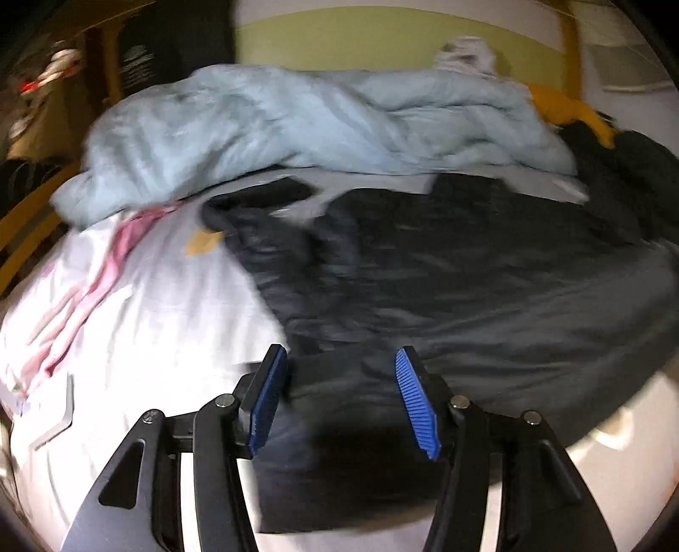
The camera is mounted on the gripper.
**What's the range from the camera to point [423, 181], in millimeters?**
Depth: 497 mm.

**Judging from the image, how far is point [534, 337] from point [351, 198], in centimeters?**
I'd say 28.7 cm.

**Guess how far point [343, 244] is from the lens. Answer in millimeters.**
It's roughly 316 mm from the lens.

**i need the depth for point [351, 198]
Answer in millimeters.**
Looks like 353 mm.

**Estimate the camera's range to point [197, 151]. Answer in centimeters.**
45.0 cm or so.

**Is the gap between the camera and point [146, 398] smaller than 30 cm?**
yes

